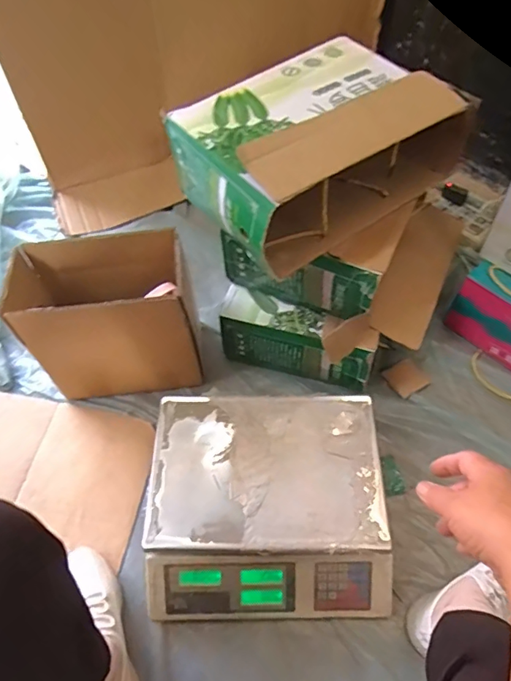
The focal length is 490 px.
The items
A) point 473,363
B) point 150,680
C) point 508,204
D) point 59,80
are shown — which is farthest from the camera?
point 59,80

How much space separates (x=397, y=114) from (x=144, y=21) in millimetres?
686

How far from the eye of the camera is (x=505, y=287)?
81.9 cm

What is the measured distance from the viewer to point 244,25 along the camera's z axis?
1.180m

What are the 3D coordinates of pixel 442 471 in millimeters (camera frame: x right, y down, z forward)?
(166, 117, 434)

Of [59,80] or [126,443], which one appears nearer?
[126,443]

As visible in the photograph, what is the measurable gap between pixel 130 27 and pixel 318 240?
701 mm

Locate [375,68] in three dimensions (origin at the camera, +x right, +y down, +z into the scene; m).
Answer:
(0.184, -0.416, 0.746)

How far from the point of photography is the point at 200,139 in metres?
0.653

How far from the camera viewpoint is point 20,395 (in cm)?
92.6

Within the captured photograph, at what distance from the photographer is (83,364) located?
833mm

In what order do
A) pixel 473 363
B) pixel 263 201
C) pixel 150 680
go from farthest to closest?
pixel 473 363
pixel 150 680
pixel 263 201

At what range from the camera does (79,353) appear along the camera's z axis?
805mm

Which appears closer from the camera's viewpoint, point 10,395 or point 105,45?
point 10,395

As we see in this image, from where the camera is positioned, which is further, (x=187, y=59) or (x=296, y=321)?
(x=187, y=59)

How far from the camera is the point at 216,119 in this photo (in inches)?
26.54

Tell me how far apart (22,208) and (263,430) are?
2.991ft

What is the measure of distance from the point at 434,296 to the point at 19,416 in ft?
2.568

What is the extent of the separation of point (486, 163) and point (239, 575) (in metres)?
1.041

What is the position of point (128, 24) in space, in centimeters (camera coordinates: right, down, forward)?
(-26.8, -67.1, 103.2)

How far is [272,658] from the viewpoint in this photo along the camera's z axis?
0.663 meters

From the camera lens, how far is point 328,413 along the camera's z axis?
0.761 metres

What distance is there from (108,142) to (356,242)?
0.798 meters
